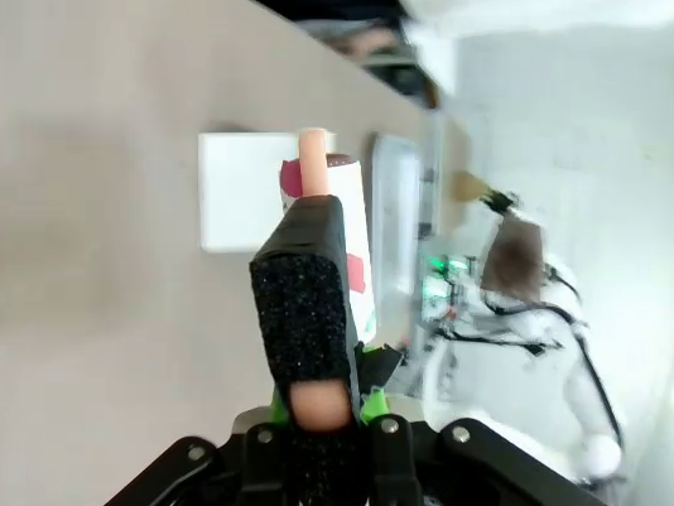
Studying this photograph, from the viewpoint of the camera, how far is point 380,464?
0.094 meters

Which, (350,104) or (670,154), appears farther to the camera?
(670,154)

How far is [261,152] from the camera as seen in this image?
15.26 inches

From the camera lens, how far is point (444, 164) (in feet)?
7.034

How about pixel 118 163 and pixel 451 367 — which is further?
pixel 451 367

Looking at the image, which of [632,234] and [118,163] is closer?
[118,163]

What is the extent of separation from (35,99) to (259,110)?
10.15 inches

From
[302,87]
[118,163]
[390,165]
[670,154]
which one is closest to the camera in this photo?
[118,163]

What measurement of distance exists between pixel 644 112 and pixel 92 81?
13.091ft

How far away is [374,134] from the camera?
0.795m

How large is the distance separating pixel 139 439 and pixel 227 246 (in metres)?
0.184

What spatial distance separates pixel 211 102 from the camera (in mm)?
379

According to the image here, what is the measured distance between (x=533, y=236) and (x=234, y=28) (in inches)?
27.47

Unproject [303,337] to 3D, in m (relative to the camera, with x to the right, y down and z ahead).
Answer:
(-0.007, 0.019, 0.100)

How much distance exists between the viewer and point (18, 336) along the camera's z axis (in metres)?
0.226

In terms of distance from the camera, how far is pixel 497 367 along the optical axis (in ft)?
12.735

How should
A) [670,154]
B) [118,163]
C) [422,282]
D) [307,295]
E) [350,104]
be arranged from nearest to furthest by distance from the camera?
[307,295], [118,163], [350,104], [422,282], [670,154]

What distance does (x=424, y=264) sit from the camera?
2210mm

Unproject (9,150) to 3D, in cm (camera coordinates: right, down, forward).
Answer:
(-18.8, -6.0, 21.1)

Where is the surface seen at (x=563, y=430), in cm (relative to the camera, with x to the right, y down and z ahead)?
(213.2, 166.1, 370.2)

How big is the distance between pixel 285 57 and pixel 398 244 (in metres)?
0.587

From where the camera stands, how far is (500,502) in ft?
0.280

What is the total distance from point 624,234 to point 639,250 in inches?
7.71
